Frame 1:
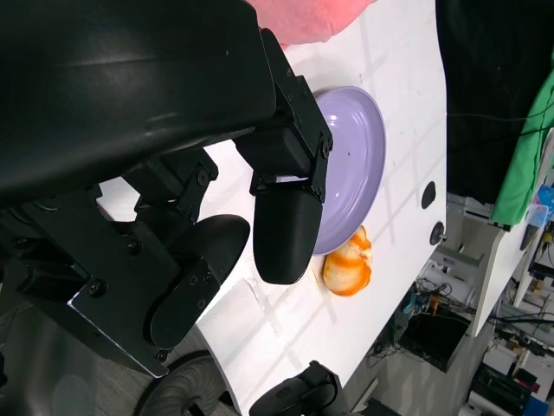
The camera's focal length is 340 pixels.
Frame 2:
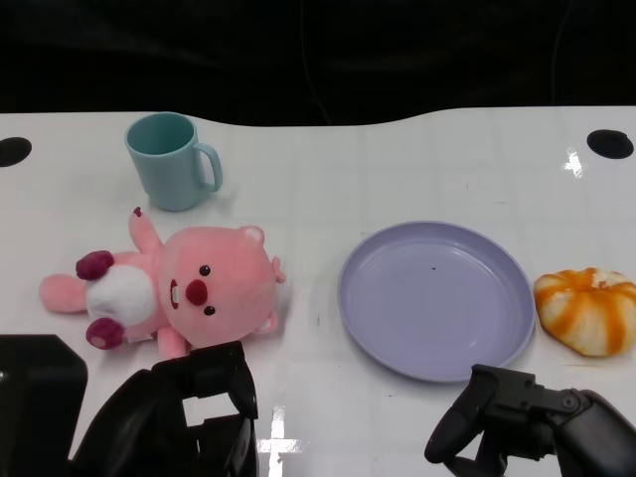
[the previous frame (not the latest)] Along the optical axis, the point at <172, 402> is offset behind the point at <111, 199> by 104.6 centimetres.
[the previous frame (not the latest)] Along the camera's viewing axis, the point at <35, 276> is 7.5 centimetres out.
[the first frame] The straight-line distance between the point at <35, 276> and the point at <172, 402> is 145.9 centimetres.
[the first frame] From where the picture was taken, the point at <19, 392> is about 31.7 centimetres away.
